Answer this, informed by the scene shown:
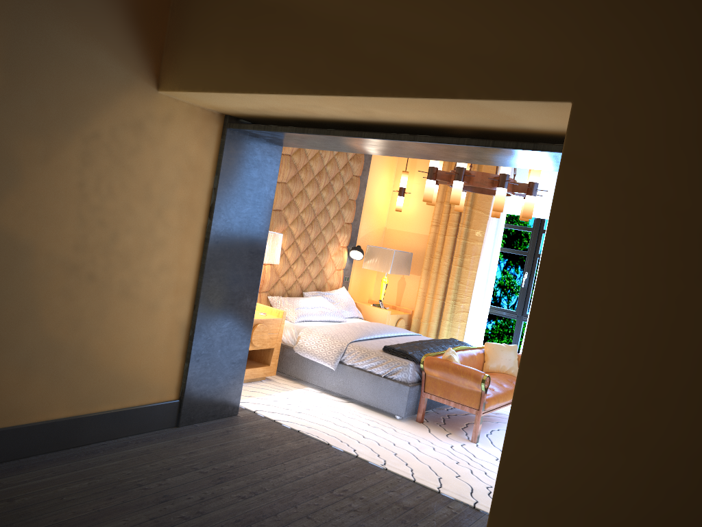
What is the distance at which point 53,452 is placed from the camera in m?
3.55

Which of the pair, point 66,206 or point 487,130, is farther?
point 66,206

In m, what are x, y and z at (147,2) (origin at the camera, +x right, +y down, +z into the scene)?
(-1.18, -1.58, 3.52)

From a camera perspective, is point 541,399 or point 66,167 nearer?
point 541,399

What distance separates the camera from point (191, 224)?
4.09 meters

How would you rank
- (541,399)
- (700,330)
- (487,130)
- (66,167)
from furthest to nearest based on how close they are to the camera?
(66,167)
(487,130)
(541,399)
(700,330)

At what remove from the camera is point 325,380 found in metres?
5.78

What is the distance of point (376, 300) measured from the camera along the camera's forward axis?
8345 mm

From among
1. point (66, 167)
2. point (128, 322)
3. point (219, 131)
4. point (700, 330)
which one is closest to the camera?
point (700, 330)

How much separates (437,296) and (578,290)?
5377 millimetres

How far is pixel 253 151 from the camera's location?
14.3 feet

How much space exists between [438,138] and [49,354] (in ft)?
8.11

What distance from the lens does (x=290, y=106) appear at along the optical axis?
134 inches

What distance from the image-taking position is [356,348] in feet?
18.5

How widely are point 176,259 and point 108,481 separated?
1.44 metres

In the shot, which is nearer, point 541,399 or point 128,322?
point 541,399

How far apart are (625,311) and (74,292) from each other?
2887mm

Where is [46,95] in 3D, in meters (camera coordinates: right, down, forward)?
(-1.58, -0.94, 3.16)

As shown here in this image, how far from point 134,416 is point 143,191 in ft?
4.80

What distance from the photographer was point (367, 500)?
366 centimetres

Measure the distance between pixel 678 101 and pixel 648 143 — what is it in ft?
0.54

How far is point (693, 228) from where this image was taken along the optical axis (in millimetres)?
2054

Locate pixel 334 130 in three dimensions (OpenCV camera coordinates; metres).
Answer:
(-0.10, -0.87, 3.61)
